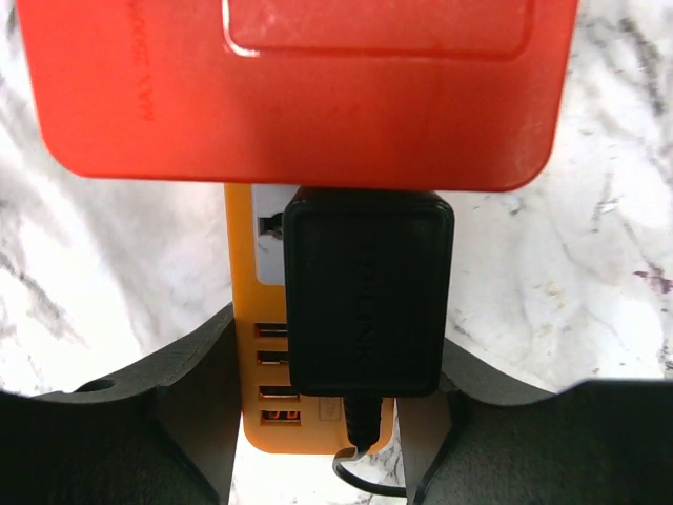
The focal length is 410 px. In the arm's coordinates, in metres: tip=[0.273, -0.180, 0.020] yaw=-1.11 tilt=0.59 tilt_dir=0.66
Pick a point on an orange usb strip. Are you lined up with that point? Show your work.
Orange usb strip: pixel (284, 421)
Where the gripper would land: (324, 303)
Gap right in the image ~ -0.007 m
Gap up in the image ~ -0.025 m
Image right, in the arm's axes = (cos(yaw), sin(yaw)) = (cos(-1.11), sin(-1.11)) = (0.445, -0.896)
Image up, in the arm's axes = (-sin(yaw), cos(yaw)) = (0.896, 0.445)
Move = gap right * image right + gap up * image up = -0.007 * (0.445, -0.896) + (-0.025) * (0.896, 0.445) = (-0.026, -0.005) m
New position = tip + move = (0.273, -0.180) + (-0.026, -0.005) = (0.247, -0.185) m
Length of the move = sqrt((-0.026)**2 + (-0.005)**2) = 0.026 m
Lined up (within 0.02 m)? 0.026 >= 0.02, so no
